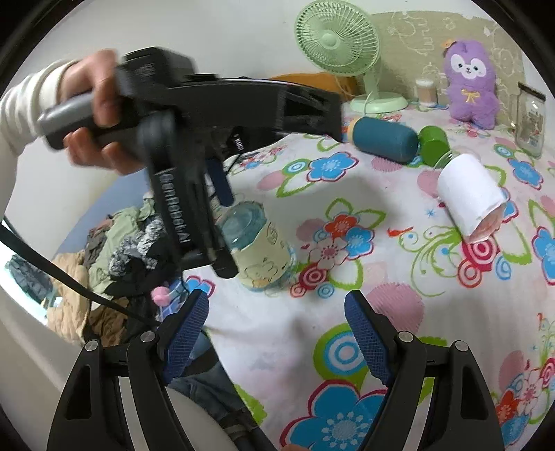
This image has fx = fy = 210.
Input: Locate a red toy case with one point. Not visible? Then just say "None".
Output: None
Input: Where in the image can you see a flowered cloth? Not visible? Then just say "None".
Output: [329, 315]
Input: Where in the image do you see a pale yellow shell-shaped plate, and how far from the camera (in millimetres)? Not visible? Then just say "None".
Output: None
